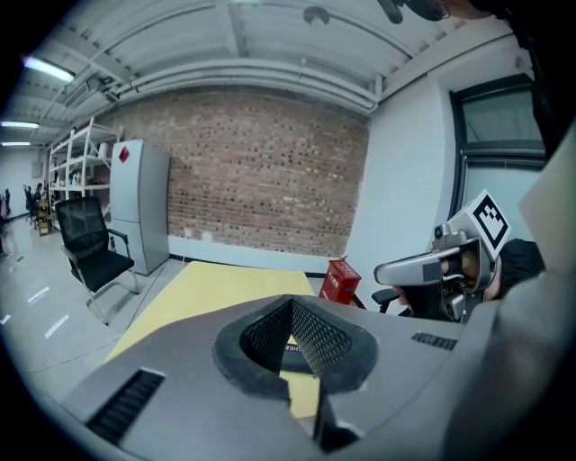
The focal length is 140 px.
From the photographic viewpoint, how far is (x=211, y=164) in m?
1.46

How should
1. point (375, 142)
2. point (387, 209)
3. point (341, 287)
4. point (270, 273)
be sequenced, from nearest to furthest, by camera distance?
point (270, 273) → point (341, 287) → point (387, 209) → point (375, 142)

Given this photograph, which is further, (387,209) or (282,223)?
(282,223)

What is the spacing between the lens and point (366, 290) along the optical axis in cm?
143.0

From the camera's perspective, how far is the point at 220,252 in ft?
5.80

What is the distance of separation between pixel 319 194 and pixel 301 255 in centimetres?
88.9

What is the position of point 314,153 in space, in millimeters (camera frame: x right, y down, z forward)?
(306, -964, 1598)

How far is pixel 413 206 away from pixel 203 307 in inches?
62.51

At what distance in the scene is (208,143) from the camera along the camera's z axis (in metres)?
1.38

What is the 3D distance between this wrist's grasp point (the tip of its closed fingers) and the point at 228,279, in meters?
0.54

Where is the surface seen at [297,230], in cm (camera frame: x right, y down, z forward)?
(9.3, 1.9, 183.4)

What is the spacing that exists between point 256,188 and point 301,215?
26.97 inches

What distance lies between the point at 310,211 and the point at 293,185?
39.5 centimetres

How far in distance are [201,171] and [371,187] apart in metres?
2.20

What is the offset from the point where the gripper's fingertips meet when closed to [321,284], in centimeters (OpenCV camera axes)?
(44.4, 75.4, 175.9)

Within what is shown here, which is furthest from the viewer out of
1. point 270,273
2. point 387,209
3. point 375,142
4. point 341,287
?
point 375,142

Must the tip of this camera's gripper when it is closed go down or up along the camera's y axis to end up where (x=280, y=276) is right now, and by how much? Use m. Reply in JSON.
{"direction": "down", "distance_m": 0.184}

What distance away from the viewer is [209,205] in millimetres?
1589

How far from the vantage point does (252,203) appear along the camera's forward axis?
1.66 metres

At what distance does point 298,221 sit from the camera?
180.3 centimetres

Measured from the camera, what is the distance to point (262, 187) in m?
1.63

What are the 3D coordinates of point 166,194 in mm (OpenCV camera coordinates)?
(-1646, -447, 1398)

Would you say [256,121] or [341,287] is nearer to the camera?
[341,287]

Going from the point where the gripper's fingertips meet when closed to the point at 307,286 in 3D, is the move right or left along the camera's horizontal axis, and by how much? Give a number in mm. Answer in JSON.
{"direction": "right", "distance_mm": 70}

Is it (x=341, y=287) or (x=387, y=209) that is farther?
(x=387, y=209)

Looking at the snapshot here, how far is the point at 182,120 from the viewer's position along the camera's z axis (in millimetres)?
1219

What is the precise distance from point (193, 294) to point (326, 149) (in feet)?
6.35
